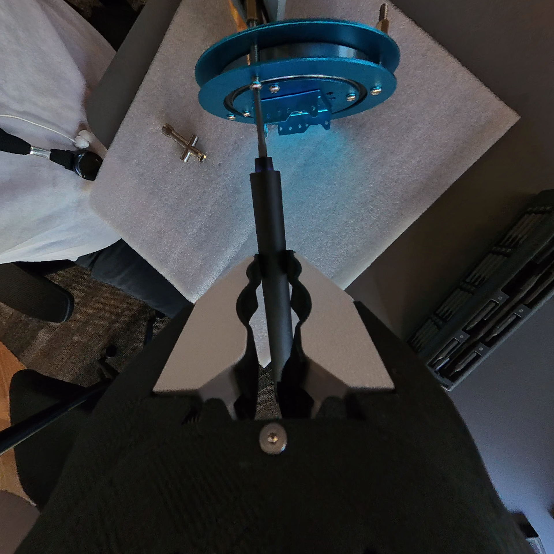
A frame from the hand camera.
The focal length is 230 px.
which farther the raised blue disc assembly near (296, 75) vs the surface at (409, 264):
the surface at (409, 264)
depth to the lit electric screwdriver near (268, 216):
4.9 in
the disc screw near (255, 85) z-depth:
4.3 in
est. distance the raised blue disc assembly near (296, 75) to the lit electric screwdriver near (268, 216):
2.6 in
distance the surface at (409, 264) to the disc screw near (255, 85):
7.4 in
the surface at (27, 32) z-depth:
8.2 in
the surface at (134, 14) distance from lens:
13.7 in
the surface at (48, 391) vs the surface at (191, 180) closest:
the surface at (191, 180)
